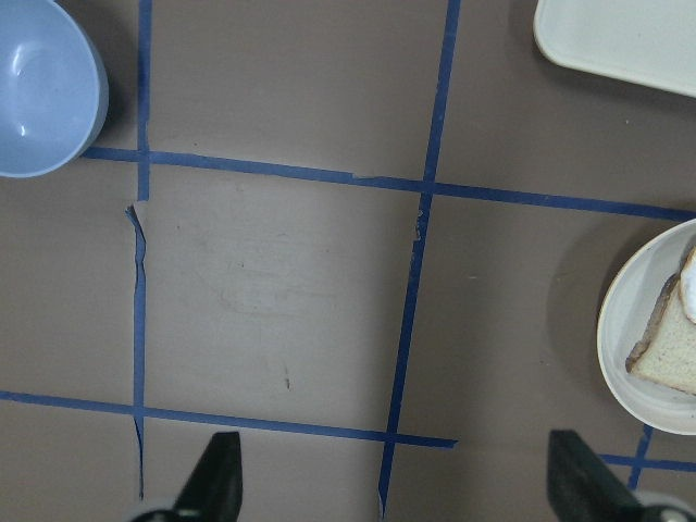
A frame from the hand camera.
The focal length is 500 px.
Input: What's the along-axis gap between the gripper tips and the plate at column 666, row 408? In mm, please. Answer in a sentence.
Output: The gripper's remaining advance to be level with the plate at column 666, row 408 is 290 millimeters.
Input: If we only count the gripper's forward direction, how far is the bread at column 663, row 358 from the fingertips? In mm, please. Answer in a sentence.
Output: The approach-axis offset between the TCP and the bread at column 663, row 358 is 277 millimeters.
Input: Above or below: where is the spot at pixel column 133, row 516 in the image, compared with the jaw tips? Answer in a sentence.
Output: The spot at pixel column 133, row 516 appears below the jaw tips in the image.
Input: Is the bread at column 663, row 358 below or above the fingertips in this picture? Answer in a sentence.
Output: The bread at column 663, row 358 appears above the fingertips in the picture.
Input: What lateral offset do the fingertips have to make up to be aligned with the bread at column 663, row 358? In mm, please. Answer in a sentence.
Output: To line the gripper up with the bread at column 663, row 358, it needs to move 259 millimeters right.
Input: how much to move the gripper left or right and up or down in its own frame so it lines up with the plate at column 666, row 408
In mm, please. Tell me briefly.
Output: You'd move 273 millimeters right and 108 millimeters down.
